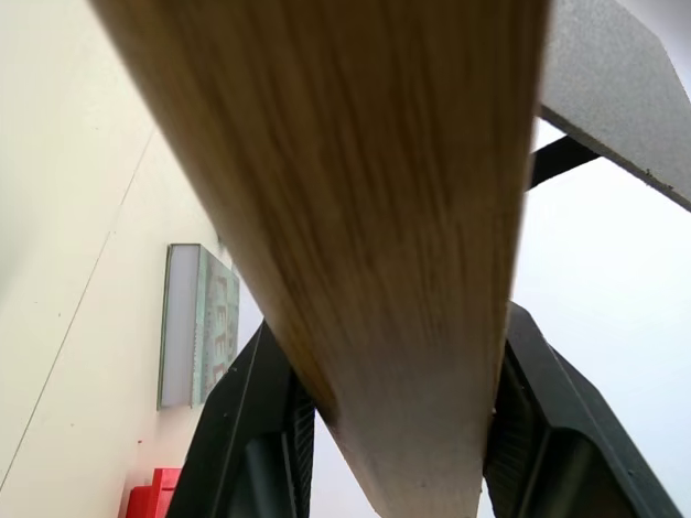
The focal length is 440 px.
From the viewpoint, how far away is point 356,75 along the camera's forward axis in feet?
0.12

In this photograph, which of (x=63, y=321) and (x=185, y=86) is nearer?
(x=185, y=86)

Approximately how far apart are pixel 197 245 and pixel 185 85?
461mm

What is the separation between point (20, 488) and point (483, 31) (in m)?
0.31

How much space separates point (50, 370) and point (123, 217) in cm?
14.5

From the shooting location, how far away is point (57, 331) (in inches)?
10.68

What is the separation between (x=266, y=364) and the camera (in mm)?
67

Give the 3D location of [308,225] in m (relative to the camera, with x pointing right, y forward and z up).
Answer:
(-0.004, 0.045, 0.003)

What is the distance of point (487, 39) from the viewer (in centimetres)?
3.5

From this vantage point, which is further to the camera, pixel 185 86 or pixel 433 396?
pixel 433 396

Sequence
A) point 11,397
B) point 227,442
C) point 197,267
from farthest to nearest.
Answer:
point 197,267 → point 11,397 → point 227,442

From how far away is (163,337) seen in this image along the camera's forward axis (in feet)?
1.44

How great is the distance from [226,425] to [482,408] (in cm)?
3.7

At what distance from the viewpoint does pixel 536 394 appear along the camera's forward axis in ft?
0.20

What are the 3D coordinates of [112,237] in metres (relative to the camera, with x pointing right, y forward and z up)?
(-0.187, 0.346, 0.017)

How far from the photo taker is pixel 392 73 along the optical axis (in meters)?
0.04

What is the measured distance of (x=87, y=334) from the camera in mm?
303

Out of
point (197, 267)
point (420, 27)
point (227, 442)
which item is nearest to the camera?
point (420, 27)

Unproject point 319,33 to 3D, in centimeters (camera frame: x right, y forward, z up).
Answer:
(-0.2, 3.4, 1.8)

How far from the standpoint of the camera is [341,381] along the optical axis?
59 mm

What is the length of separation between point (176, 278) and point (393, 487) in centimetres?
42.1

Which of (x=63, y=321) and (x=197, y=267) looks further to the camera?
(x=197, y=267)
